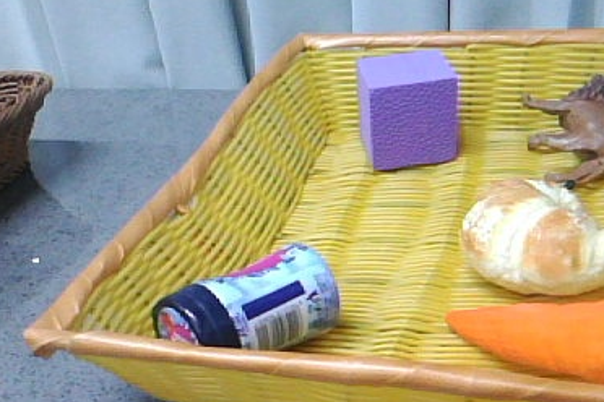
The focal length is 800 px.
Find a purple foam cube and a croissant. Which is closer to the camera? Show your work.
Purple foam cube: pixel (409, 88), depth: about 52.5 cm
Croissant: pixel (533, 239), depth: about 40.1 cm
Comparison: 40.1 < 52.5
Answer: croissant
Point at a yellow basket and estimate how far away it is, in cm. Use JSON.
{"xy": [280, 174], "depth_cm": 54.2}
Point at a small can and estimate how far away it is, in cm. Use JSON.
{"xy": [273, 303], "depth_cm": 36.9}
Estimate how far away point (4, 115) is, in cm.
57.2
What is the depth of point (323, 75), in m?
0.608
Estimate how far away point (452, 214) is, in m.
0.509
